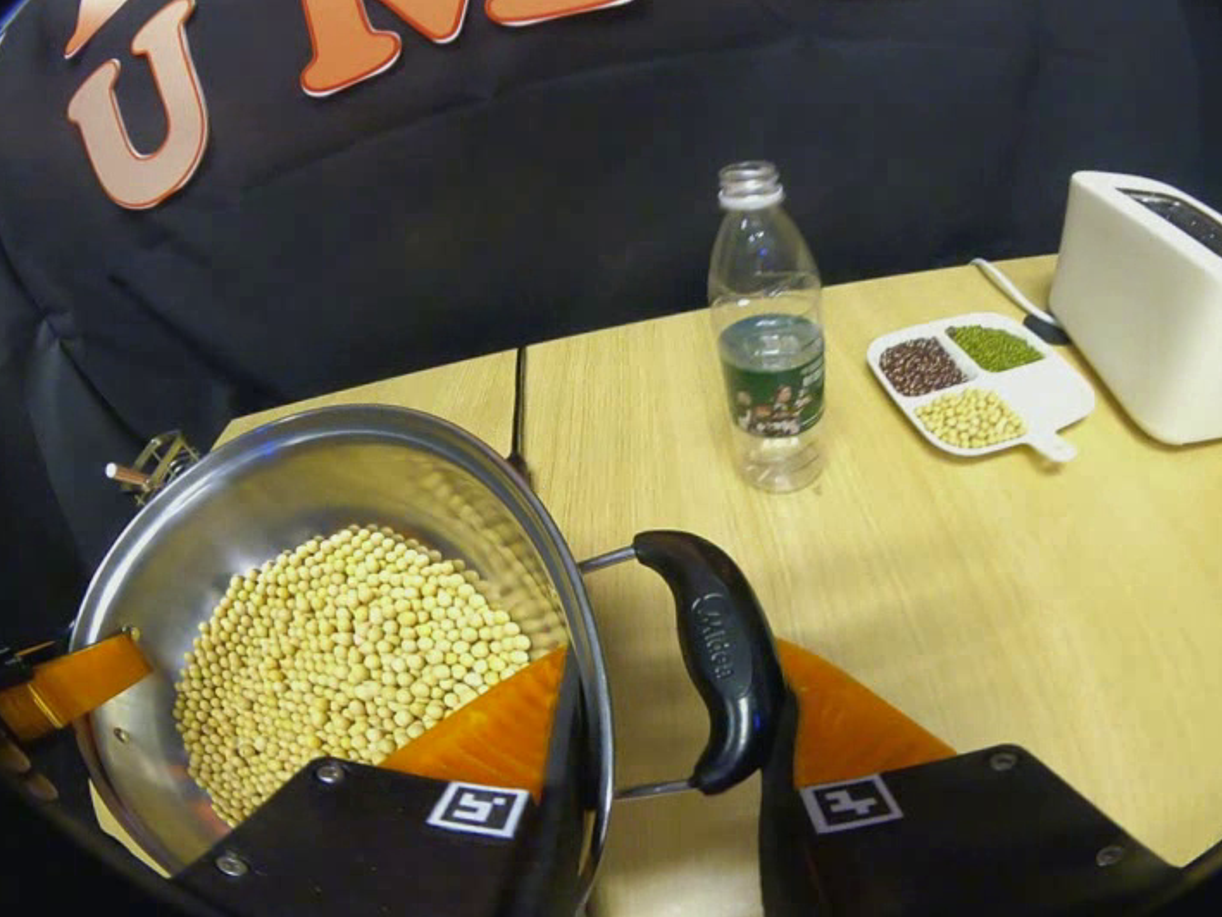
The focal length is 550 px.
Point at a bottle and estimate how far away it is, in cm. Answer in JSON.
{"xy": [764, 278], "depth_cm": 25.1}
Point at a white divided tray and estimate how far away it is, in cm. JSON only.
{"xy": [1047, 395], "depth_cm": 33.5}
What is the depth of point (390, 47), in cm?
36.6
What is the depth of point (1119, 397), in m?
0.30
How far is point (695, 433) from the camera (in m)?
0.41
